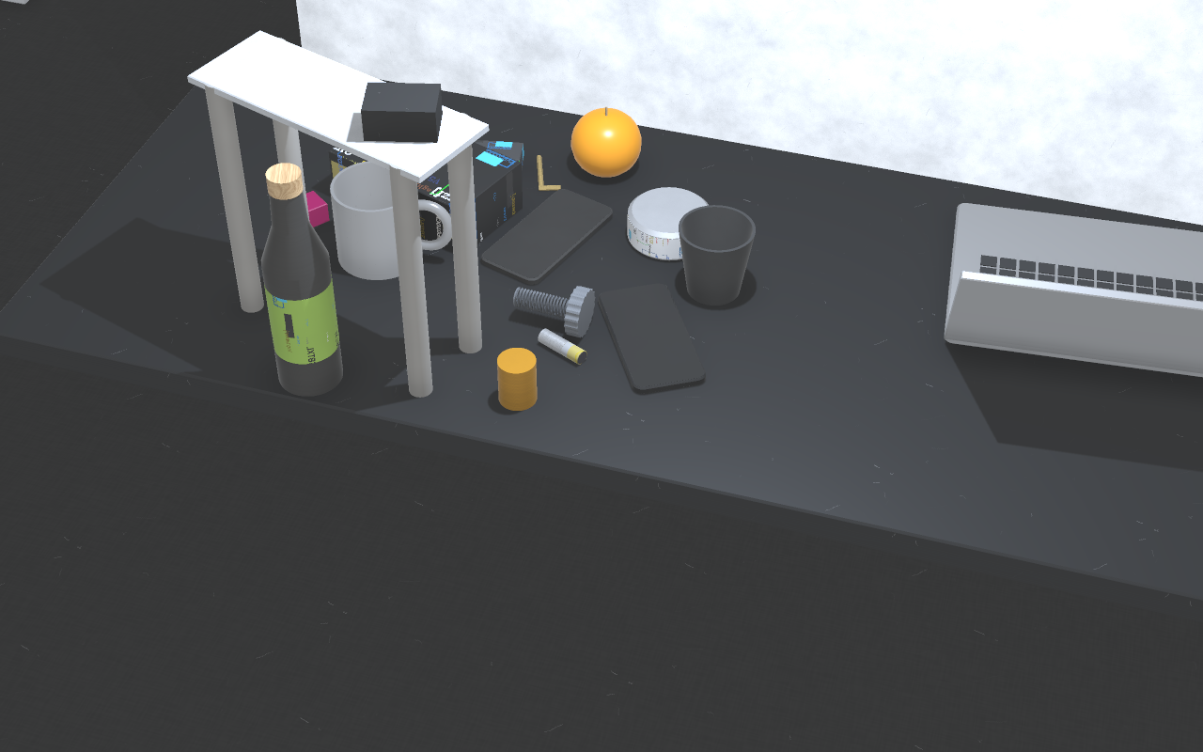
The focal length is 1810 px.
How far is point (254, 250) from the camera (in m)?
1.72
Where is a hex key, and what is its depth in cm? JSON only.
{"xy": [540, 178], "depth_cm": 192.3}
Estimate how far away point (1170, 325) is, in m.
1.57
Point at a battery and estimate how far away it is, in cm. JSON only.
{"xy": [562, 346], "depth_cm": 171.0}
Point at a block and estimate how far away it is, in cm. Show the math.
Pixel: (401, 112)
Edge pixels: (361, 111), (442, 113)
Size in pixels = √((442 − 361)² + (113 − 111)²) = 81 px
Real size ≈ 6.7 cm
Distance from the camera = focal length × real size ÷ size in pixels = 1810 × 6.7 ÷ 81 = 149.7 cm
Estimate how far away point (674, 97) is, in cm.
223.1
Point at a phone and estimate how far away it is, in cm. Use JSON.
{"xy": [547, 236], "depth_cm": 184.3}
